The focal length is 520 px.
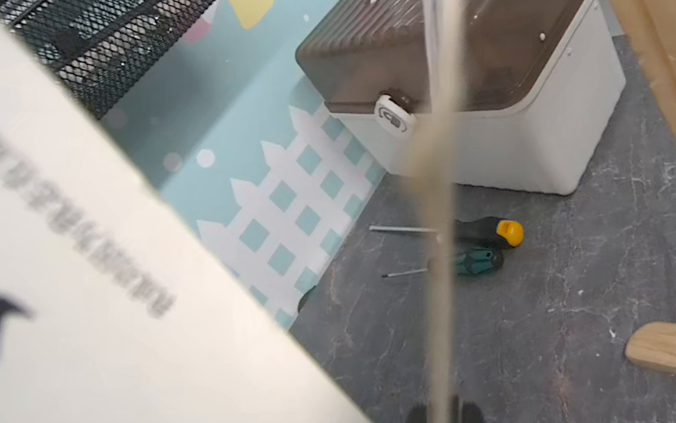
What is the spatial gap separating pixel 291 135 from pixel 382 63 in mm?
236

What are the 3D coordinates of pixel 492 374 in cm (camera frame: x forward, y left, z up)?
(44.8, -13.5, -12.9)

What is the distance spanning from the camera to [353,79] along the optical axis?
0.589m

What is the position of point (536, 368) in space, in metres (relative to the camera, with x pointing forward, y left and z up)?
(0.422, -0.164, -0.120)

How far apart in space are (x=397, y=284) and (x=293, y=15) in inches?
14.78

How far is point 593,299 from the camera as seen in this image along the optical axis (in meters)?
0.418

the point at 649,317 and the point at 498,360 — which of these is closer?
the point at 649,317

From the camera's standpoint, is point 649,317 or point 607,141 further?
point 607,141

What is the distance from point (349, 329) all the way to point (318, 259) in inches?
6.77

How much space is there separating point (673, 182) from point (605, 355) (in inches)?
6.45

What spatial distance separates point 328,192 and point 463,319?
0.325 meters

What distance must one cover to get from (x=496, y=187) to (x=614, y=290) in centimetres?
19.0

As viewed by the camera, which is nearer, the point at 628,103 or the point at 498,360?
the point at 498,360

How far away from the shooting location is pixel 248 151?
69.9 centimetres

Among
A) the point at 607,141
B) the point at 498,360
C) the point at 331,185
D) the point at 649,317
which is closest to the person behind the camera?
the point at 649,317

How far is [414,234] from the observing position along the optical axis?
632 mm

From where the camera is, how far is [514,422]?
0.411 metres

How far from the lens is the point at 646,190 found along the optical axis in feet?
1.447

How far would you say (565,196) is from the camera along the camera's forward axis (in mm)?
504

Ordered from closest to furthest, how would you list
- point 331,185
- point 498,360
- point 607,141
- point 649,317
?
point 649,317
point 498,360
point 607,141
point 331,185

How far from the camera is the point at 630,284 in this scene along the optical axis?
40.4 centimetres

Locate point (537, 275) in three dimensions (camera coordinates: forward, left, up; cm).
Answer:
(47.3, -18.9, -5.6)

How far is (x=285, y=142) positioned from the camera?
2.389 ft
